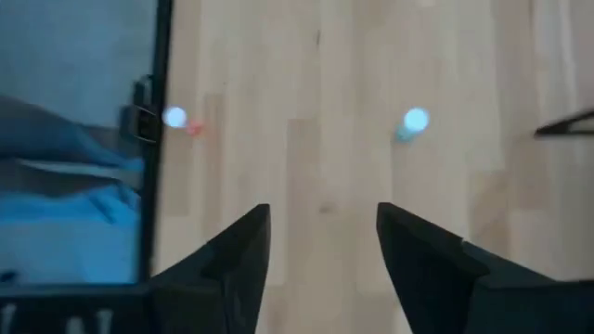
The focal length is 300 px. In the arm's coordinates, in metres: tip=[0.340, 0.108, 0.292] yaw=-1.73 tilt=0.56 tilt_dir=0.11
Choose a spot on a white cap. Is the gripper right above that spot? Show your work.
White cap: pixel (174, 115)
Spot straight below the gripper: (341, 221)
Gap right in the picture ≈ -0.209 m
Gap up in the picture ≈ 0.133 m
Picture right, in the arm's axes = (cos(yaw), sin(yaw)) = (cos(-1.73), sin(-1.73)) = (-0.159, -0.987)
Picture up, in the arm's axes = (-sin(yaw), cos(yaw)) = (0.987, -0.159)
Move = gap right · picture right + gap up · picture up = -0.209 · (-0.159, -0.987) + 0.133 · (0.987, -0.159) = (0.165, 0.185) m
New position = tip + move = (0.340, 0.108) + (0.165, 0.185) = (0.505, 0.293) m
Distance to move = √(0.165² + 0.185²) = 0.248 m
Lined up (within 0.02 m)? 0.248 ≥ 0.02, so no
